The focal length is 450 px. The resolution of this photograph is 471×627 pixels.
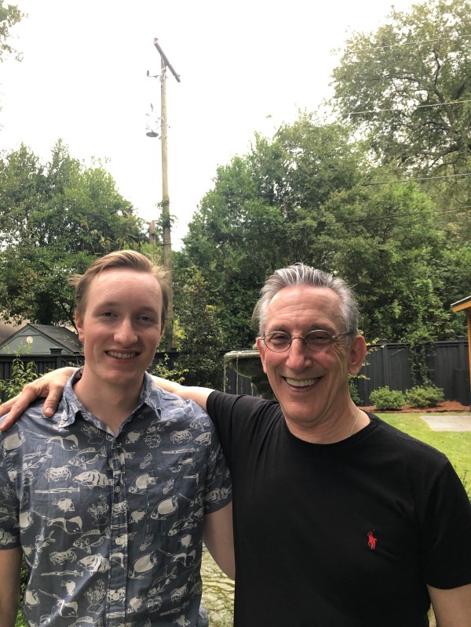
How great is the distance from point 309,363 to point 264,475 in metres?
0.40

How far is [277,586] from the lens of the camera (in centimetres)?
134

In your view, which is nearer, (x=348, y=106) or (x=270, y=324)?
(x=270, y=324)

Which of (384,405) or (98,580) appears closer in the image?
(98,580)

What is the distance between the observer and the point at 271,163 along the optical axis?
1938cm

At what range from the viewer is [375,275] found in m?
17.7

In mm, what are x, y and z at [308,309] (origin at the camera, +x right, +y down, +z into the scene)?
(246, -15, 1510)

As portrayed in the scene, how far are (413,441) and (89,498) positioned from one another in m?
0.98

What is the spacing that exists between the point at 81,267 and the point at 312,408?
21324 millimetres

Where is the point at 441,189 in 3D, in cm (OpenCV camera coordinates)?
(1005, -607, 2177)

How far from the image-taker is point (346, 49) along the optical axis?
21.6 m

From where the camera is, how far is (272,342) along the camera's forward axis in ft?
5.10

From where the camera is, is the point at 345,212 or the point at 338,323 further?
the point at 345,212

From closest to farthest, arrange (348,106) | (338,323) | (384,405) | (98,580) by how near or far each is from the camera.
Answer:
(98,580)
(338,323)
(384,405)
(348,106)

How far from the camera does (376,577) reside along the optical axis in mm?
1261

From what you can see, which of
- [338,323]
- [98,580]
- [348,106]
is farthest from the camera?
[348,106]

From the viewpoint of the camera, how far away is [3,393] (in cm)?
702

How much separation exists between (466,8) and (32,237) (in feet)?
73.0

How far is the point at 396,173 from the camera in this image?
20.6 m

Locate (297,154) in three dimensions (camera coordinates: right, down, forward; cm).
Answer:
(271, -692, 1934)

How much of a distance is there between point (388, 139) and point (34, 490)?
78.7ft

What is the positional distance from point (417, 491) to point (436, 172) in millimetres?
23937

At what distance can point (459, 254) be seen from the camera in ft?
61.4
